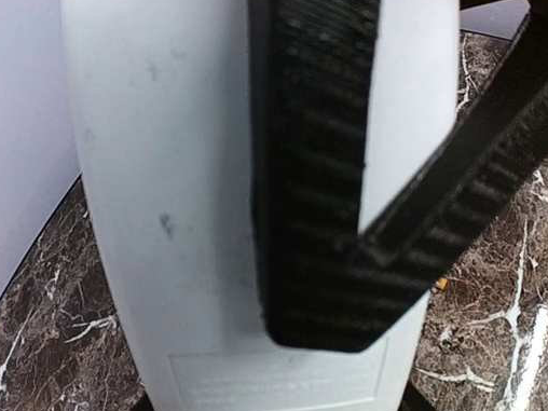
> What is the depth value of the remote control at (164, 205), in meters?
0.047 meters
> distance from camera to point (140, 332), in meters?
0.055 meters
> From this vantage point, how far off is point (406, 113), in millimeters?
43 millimeters
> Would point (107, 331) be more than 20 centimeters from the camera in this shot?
yes
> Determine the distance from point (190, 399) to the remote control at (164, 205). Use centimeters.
3.9 centimeters
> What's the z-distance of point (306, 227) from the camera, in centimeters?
4.0 centimeters
